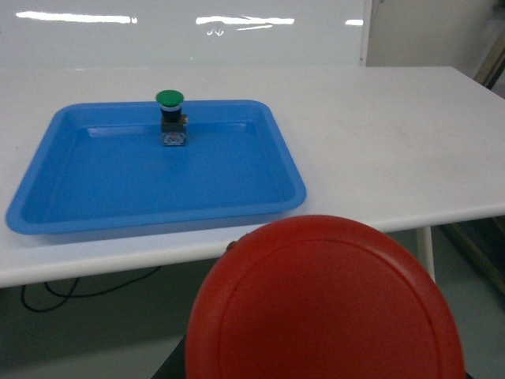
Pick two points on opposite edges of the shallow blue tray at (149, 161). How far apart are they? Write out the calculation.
True size ~ 32.2 cm
Edge pixels: (26, 172), (287, 149)
Size in pixels = sqrt((287 - 26)**2 + (172 - 149)**2) = 262 px
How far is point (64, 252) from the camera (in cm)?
33.3
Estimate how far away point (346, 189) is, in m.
0.452
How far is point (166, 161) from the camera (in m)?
0.449
